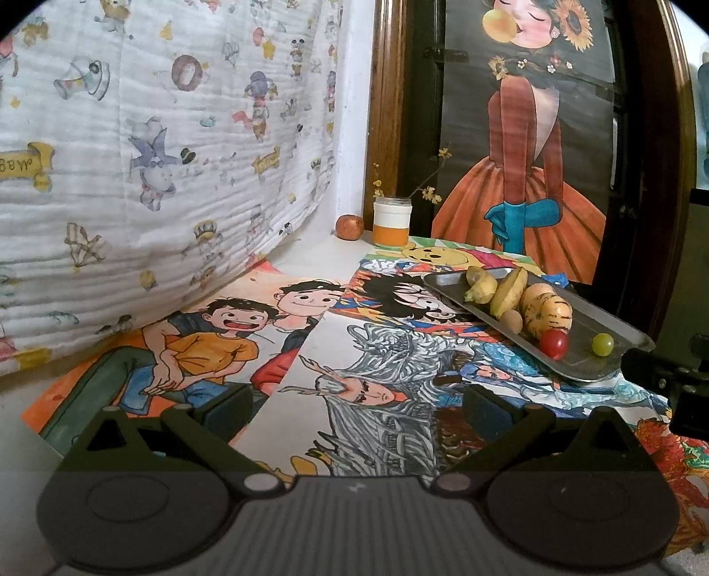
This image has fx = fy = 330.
What's the straight distance from the point at column 512, row 364 over to the point at column 375, row 239?
A) 49.1 cm
B) 89.3 cm
Answer: A)
Camera-wise, the point at column 562, row 108 or the point at column 512, row 364, which is closer?
A) the point at column 562, row 108
B) the point at column 512, row 364
Answer: B)
Report the depth value at the point at column 209, row 356.
A) 13.3 cm
B) 43.4 cm
C) 24.0 cm
D) 7.4 cm
Answer: C)
Which sits closer to the camera, the point at column 375, row 300 or the point at column 119, row 351, in this frame?
A) the point at column 119, row 351
B) the point at column 375, row 300
Answer: A)
